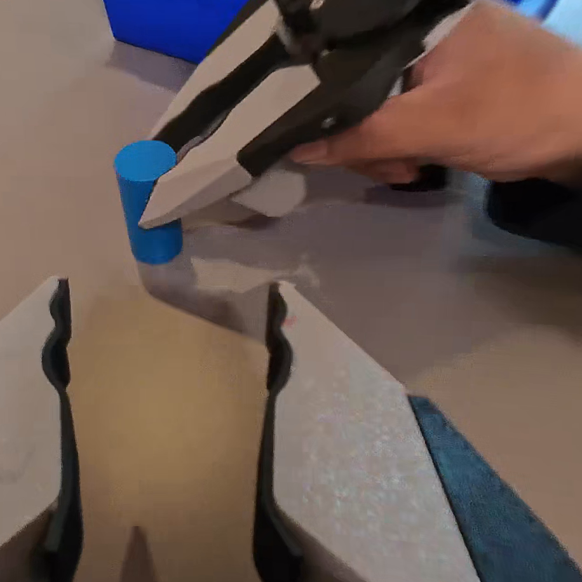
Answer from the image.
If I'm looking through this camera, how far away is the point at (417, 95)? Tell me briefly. About 0.220m from the camera.
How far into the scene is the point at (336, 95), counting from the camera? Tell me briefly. I'd estimate 0.194m.
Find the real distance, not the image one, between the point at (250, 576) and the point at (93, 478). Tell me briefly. ~0.076m
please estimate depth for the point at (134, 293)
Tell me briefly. Roughly 0.264m.
